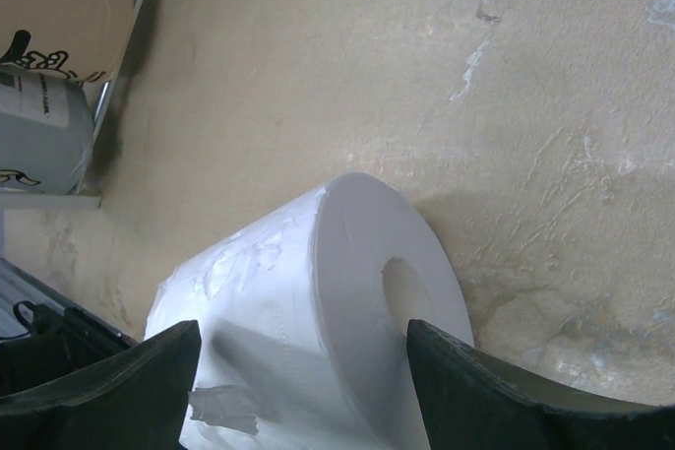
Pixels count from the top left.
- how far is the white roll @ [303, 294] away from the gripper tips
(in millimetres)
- 28 millimetres
